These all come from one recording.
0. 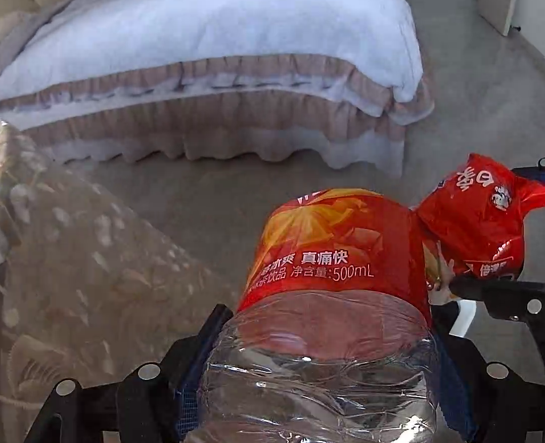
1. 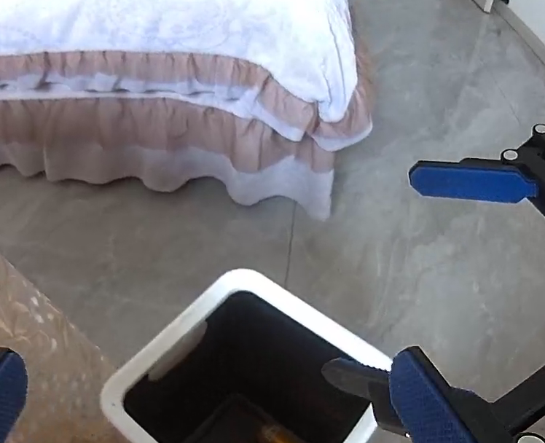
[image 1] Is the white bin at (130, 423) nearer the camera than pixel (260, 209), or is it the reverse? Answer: That's the white bin at (130, 423).
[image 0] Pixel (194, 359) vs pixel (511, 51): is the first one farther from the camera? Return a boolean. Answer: False
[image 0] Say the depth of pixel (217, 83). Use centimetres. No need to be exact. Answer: Looks like 64 cm.
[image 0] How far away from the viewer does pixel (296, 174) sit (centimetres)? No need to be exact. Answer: 83 cm from the camera.
